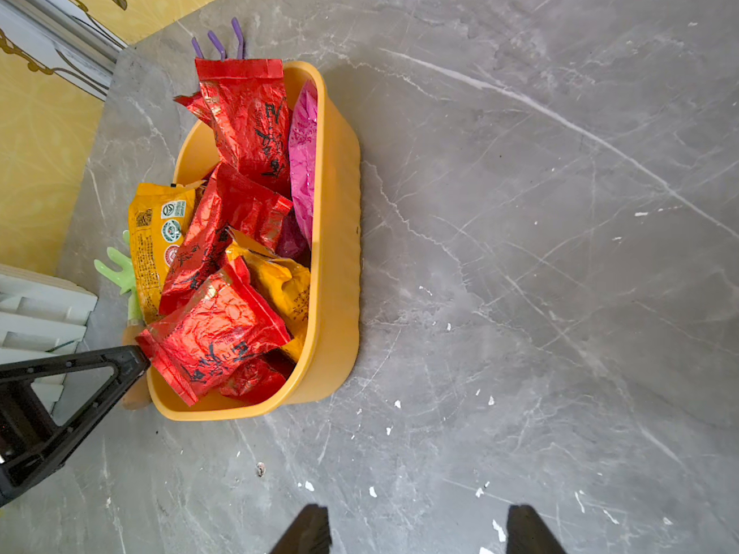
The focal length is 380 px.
Operator: Say whether the shiny red foil tea bag at pixel x=238, y=202 is less than 11 centimetres from the pincer tips.
Options: Yes | No
Robot: No
